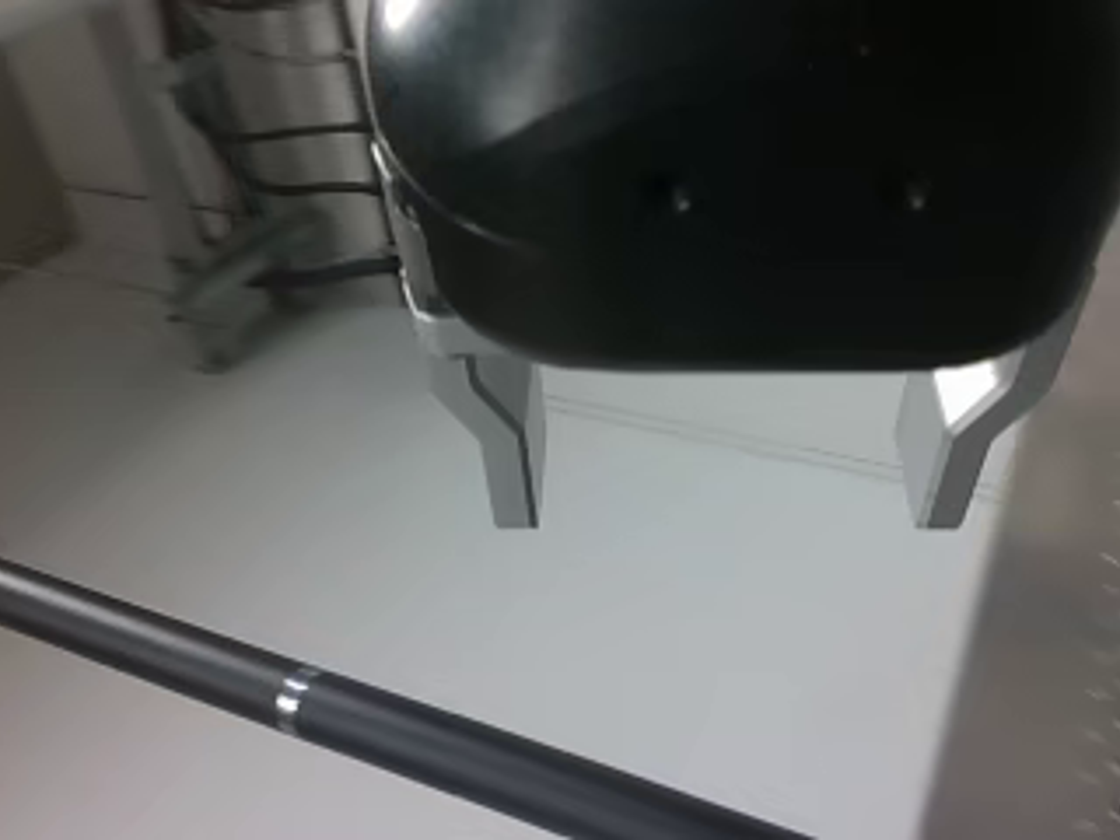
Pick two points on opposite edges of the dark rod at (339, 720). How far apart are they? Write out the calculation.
True size: about 2.8 cm
Edges: (330, 747), (353, 681)
Apparent size = sqrt((353 - 330)^2 + (747 - 681)^2) = 70 px
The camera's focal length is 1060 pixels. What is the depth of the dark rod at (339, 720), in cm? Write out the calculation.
Depth = focal length * true size / apparent size = 1060 * 2.8 / 70 = 42.4 cm
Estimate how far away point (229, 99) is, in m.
1.85
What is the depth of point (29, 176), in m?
2.24
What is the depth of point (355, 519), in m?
1.59
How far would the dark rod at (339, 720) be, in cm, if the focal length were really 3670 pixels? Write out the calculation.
Depth = focal length * true size / apparent size = 3670 * 2.8 / 70 = 146.8 cm
